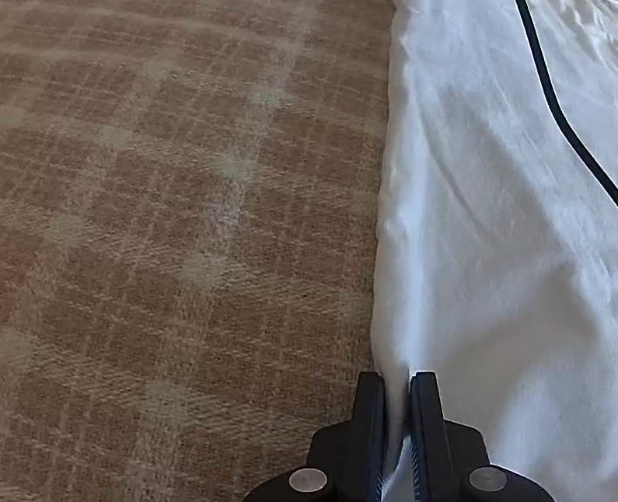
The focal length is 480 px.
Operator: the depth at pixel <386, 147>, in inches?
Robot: It's about 6.7 in away.
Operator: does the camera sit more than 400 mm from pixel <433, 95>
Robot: No
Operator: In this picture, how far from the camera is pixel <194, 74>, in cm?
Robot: Around 17.8 cm.
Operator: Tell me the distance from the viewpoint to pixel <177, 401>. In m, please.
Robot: The camera is 0.112 m from pixel <177, 401>.
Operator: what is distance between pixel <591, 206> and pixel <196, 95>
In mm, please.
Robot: Best guess: 169 mm.
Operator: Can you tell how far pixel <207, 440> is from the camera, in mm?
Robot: 108 mm.
